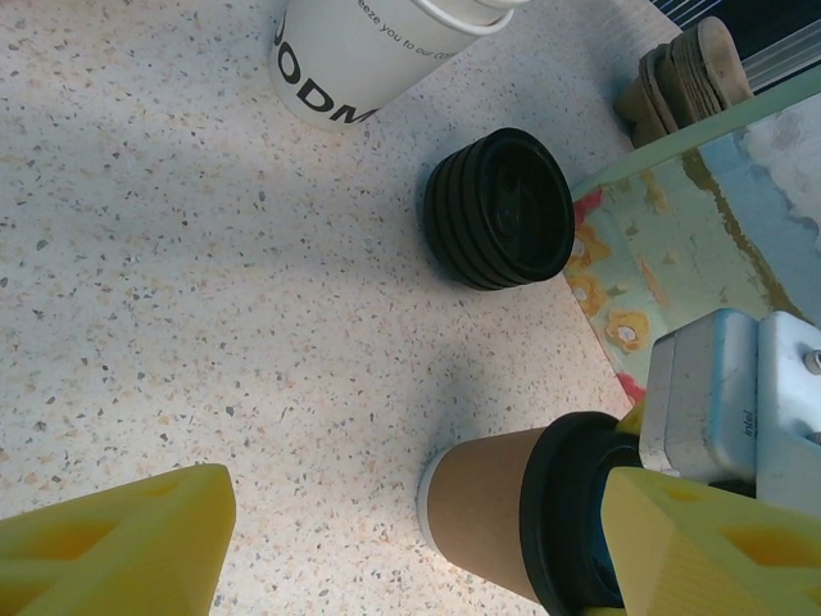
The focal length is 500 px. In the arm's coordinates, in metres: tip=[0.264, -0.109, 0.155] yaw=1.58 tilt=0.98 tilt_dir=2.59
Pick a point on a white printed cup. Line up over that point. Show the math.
White printed cup: pixel (366, 51)
Where the gripper would land: (197, 475)
Gap right in the picture ≈ 0.026 m
Gap up in the picture ≈ 0.176 m
Picture right, in the arm's axes = (cos(yaw), sin(yaw)) = (cos(1.58), sin(1.58)) = (-0.009, 1.000)
Picture up, in the arm's axes = (-sin(yaw), cos(yaw)) = (-1.000, -0.009)
Move = gap right × picture right + gap up × picture up = 0.026 × (-0.009, 1.000) + 0.176 × (-1.000, -0.009) = (-0.176, 0.024) m
New position = tip + move = (0.264, -0.109) + (-0.176, 0.024) = (0.088, -0.085) m
Length of the move = √((-0.176)² + 0.024²) = 0.178 m
Lined up before the move (within 0.02 m)? 0.178 ≥ 0.02, so no
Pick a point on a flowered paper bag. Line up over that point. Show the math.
Flowered paper bag: pixel (667, 257)
Where the gripper would land: (197, 475)
Gap right in the picture ≈ 0.258 m
Gap up in the picture ≈ 0.140 m
Picture right, in the arm's axes = (cos(yaw), sin(yaw)) = (cos(1.58), sin(1.58)) = (-0.009, 1.000)
Picture up, in the arm's axes = (-sin(yaw), cos(yaw)) = (-1.000, -0.009)
Move = gap right × picture right + gap up × picture up = 0.258 × (-0.009, 1.000) + 0.140 × (-1.000, -0.009) = (-0.142, 0.257) m
New position = tip + move = (0.264, -0.109) + (-0.142, 0.257) = (0.122, 0.148) m
Length of the move = √((-0.142)² + 0.257²) = 0.294 m
Lined up before the move (within 0.02 m)? 0.294 ≥ 0.02, so no
